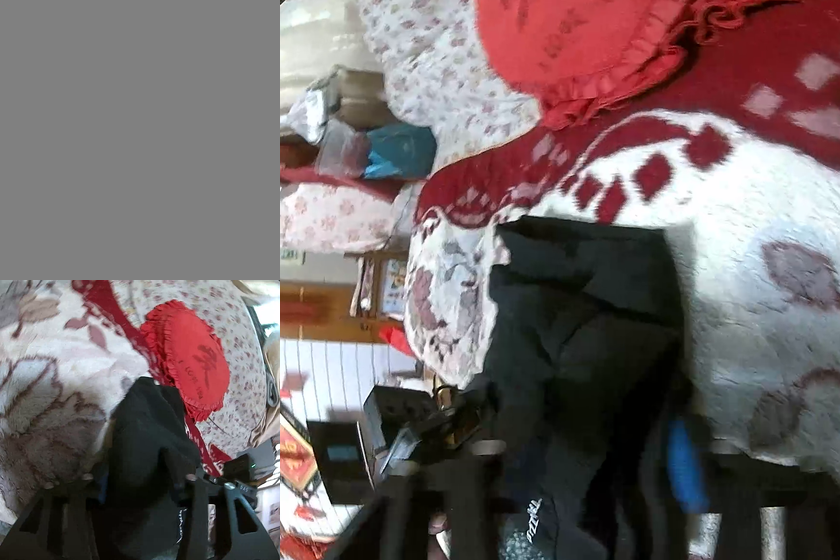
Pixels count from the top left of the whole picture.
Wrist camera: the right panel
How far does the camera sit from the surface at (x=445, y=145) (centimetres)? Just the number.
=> 65.5
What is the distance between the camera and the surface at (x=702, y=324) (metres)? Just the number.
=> 0.102
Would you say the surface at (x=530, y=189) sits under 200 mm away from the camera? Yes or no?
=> no
